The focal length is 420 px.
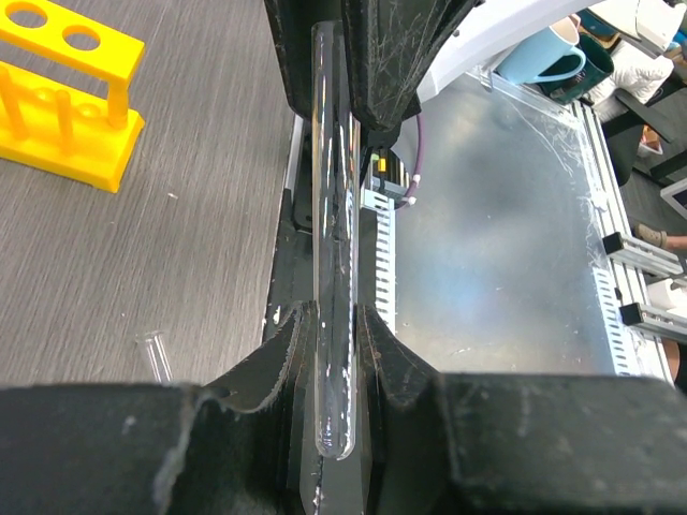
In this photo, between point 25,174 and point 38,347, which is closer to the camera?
point 38,347

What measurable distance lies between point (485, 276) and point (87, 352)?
407mm

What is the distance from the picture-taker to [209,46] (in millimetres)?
446

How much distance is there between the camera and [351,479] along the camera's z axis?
1.111 ft

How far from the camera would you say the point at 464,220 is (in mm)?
521

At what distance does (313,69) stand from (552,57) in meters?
0.670

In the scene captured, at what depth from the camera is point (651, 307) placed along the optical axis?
0.588 meters

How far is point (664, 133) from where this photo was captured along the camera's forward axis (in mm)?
1357

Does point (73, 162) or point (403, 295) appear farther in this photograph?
point (403, 295)

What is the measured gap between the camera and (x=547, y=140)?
0.689m

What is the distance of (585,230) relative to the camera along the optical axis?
2.091 feet

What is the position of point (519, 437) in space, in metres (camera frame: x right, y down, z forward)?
(0.013, 0.013, 0.031)

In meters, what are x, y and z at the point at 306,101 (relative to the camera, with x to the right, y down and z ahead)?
(-0.012, -0.050, 0.134)

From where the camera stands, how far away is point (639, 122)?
4.546 ft

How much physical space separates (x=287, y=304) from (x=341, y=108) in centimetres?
25.9

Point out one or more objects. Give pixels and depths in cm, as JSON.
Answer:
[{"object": "table", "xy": [181, 216], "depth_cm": 36.1}, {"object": "tube", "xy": [333, 193], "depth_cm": 14.1}, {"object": "rack", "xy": [64, 145], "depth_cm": 31.4}]

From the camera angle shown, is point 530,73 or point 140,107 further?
point 530,73

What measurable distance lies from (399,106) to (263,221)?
292 millimetres
